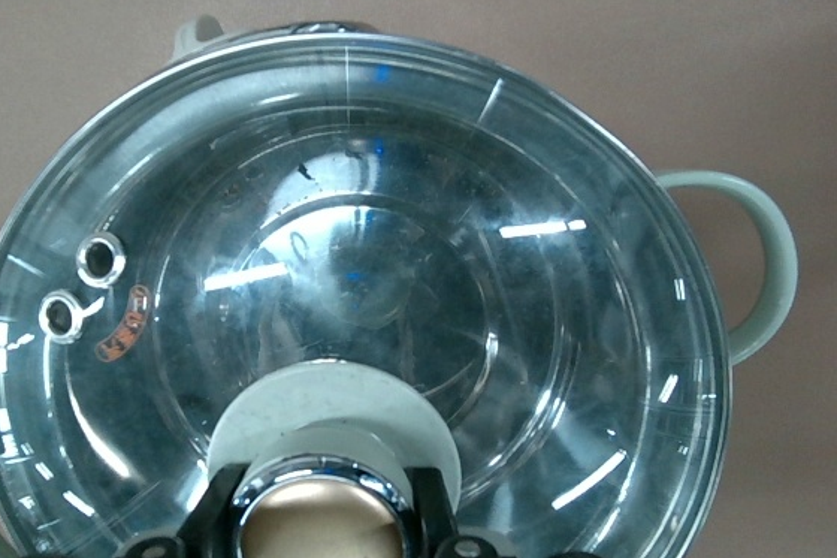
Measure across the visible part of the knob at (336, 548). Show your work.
Real size ≈ 3.7 cm
Opposite edges: (241, 548), (402, 548)
Apparent size = 402 - 241 = 161 px
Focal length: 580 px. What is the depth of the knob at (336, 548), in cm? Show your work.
Depth = focal length · real size / apparent size = 580 · 3.7 / 161 = 13.3 cm
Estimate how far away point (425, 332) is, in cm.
20.4
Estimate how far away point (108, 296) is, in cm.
19.2
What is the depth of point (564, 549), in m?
0.19
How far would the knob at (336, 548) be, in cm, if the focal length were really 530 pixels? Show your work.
Depth = focal length · real size / apparent size = 530 · 3.7 / 161 = 12.2 cm
